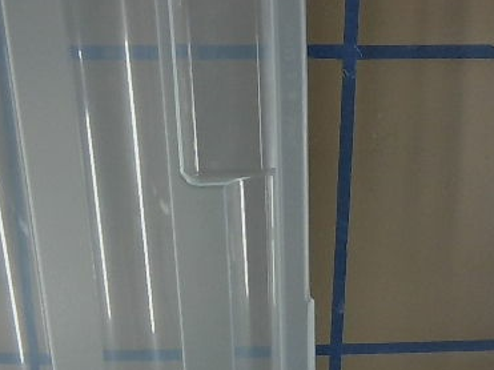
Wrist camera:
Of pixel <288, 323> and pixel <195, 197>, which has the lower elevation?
pixel <195, 197>
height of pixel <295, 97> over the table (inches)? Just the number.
6.0
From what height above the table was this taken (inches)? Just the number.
17.5
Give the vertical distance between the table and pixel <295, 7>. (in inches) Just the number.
5.9
